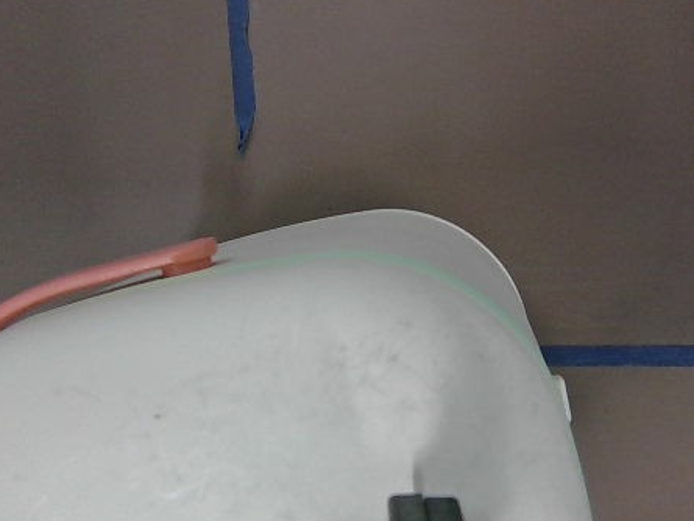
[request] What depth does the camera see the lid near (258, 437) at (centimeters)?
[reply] 16.2 centimeters
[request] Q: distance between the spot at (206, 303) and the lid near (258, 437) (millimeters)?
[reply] 34 millimeters
